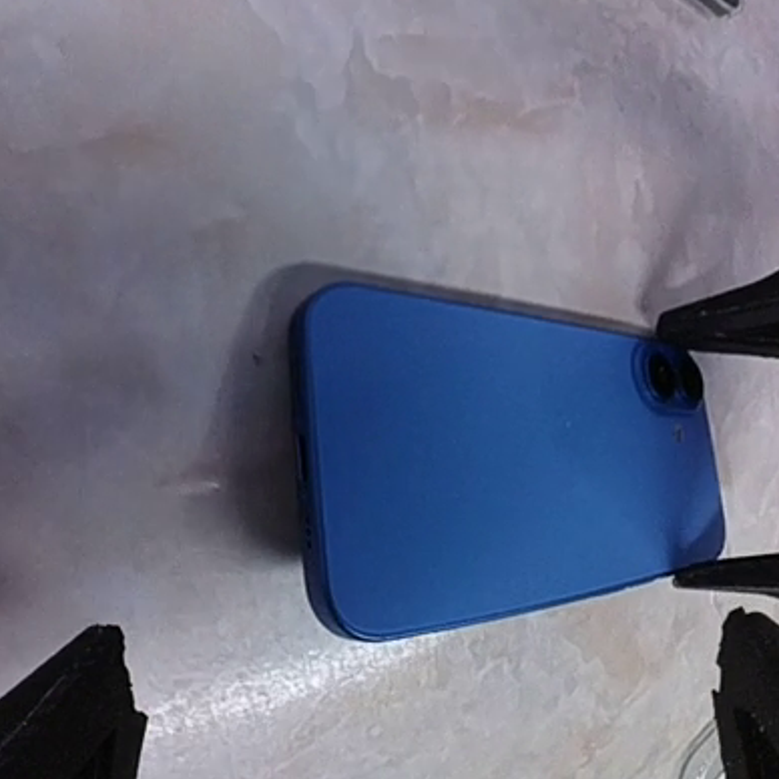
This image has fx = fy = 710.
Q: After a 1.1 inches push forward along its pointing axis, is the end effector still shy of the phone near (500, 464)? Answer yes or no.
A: yes
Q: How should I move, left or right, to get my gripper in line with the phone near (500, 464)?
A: right
